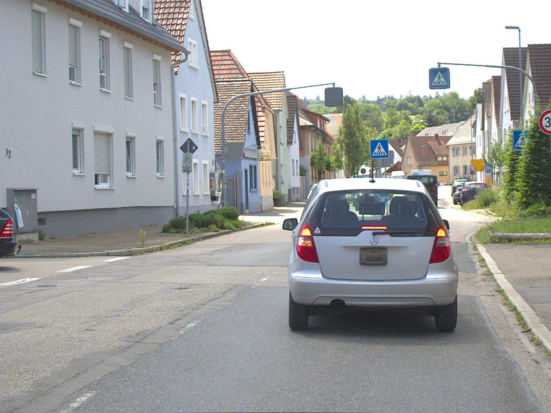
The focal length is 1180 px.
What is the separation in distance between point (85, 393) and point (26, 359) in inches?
68.5

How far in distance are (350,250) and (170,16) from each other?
3613 cm

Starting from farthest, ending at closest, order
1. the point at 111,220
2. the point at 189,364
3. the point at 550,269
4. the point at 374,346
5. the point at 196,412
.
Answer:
the point at 111,220
the point at 550,269
the point at 374,346
the point at 189,364
the point at 196,412

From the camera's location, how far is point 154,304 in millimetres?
15049

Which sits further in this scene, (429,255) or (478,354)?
(429,255)

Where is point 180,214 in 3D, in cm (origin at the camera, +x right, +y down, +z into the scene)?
(-351, 30, 4346)

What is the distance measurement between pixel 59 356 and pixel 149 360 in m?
0.80

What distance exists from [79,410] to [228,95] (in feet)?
148

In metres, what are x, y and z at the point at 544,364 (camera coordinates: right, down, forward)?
(2.36, 1.38, 10.39)

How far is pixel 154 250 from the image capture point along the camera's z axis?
27.6 meters

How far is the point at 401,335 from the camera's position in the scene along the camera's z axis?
40.1 feet

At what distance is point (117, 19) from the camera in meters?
35.6

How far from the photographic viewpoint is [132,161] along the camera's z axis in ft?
124

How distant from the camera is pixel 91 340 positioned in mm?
11475

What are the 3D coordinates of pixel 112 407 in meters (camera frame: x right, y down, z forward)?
(-1.14, 1.39, 8.22)

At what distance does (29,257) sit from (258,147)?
1410 inches

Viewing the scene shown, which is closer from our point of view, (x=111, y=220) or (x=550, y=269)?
(x=550, y=269)

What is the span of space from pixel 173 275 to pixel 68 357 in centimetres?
958

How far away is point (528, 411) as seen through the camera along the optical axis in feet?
27.2

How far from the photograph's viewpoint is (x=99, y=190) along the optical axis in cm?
3462

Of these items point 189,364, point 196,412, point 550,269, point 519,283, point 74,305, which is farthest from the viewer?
point 550,269

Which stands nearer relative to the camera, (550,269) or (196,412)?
(196,412)

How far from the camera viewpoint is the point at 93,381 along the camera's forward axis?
9.21 m
